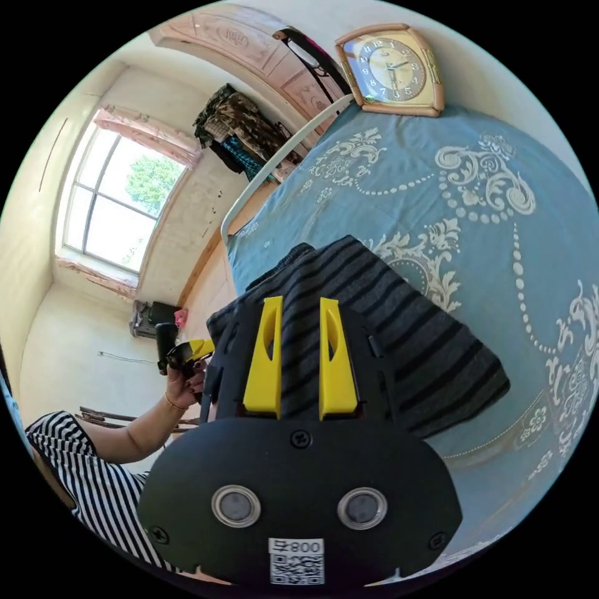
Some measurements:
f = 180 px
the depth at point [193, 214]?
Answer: 2.39m or so.
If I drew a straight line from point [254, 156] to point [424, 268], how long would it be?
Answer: My estimate is 2.19m.
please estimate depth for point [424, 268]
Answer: Its depth is about 0.25m.
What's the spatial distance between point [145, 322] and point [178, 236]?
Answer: 2.04m
